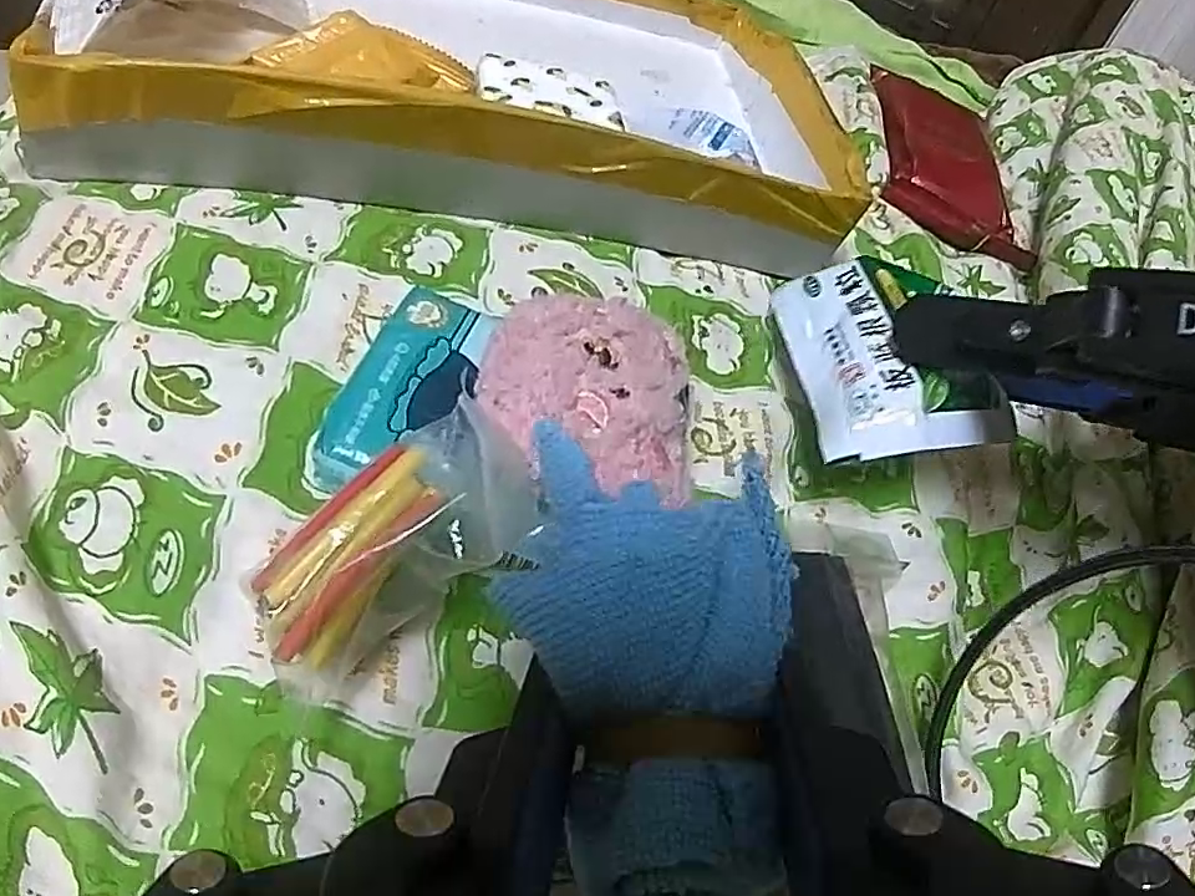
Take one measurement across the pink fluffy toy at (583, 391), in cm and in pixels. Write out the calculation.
Real span ≈ 4.2 cm
Endpoints: (476, 375), (685, 407)
Apparent span = √((685 − 476)² + (407 − 375)²) = 211 px
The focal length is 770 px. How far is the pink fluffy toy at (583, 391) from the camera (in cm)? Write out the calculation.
Depth = focal length × real span ÷ apparent span = 770 × 4.2 ÷ 211 = 15.3 cm
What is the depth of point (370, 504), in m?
0.124
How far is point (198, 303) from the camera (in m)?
0.171
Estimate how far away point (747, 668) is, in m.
0.104
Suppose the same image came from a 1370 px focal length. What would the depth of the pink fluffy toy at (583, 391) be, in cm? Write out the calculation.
Depth = focal length × real span ÷ apparent span = 1370 × 4.2 ÷ 211 = 27.3 cm
